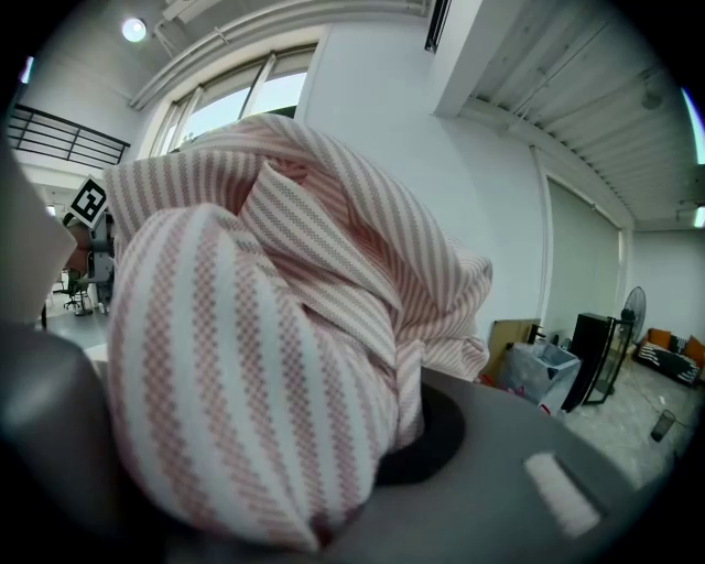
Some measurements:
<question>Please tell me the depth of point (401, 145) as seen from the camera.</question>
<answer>101.9 cm</answer>
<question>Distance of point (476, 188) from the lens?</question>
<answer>99.9 cm</answer>
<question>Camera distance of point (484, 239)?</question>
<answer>102.9 cm</answer>
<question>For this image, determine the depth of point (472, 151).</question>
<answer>96.7 cm</answer>
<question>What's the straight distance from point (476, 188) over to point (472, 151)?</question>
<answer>34.0 cm</answer>
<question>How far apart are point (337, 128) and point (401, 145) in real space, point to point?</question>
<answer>50.8 cm</answer>
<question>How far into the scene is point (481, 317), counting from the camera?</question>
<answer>107.5 cm</answer>
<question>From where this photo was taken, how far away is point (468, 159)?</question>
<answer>97.9 cm</answer>
